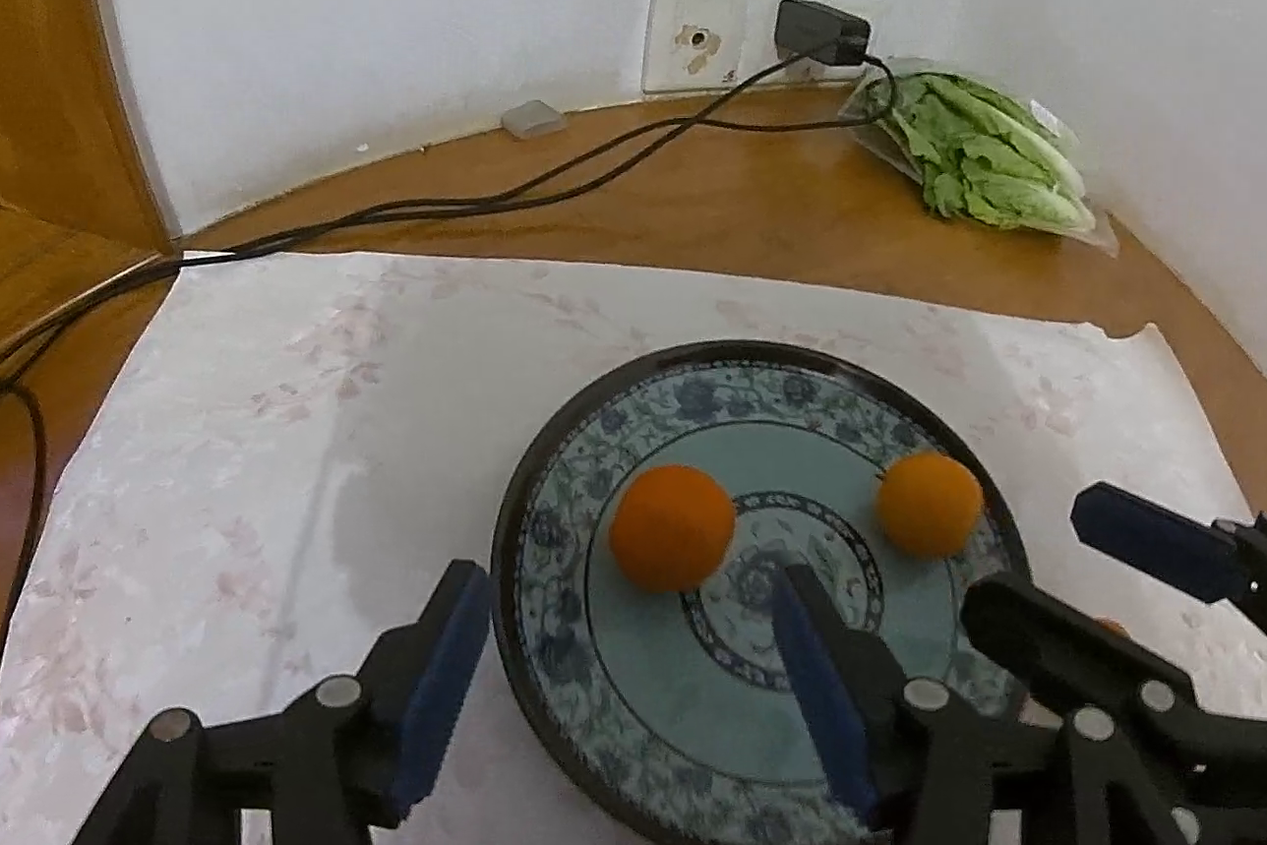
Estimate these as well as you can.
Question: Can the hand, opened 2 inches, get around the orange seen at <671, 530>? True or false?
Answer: true

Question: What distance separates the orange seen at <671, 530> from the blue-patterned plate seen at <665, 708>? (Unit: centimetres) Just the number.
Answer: 5.0

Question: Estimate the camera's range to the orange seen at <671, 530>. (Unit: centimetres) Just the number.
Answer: 15.7

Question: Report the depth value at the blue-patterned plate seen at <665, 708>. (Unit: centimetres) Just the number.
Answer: 15.1

